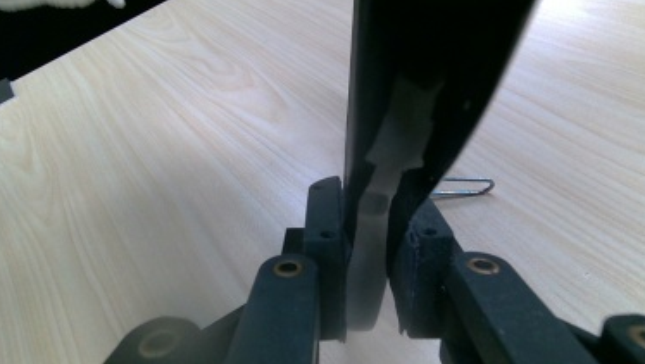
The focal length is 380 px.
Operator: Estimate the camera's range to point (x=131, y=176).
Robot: 0.280 m
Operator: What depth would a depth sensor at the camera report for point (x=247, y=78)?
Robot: 0.327 m
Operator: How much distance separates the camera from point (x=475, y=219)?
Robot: 0.206 m
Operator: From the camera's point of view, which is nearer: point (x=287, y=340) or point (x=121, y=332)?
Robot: point (x=287, y=340)
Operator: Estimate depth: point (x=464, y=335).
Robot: 0.067 m
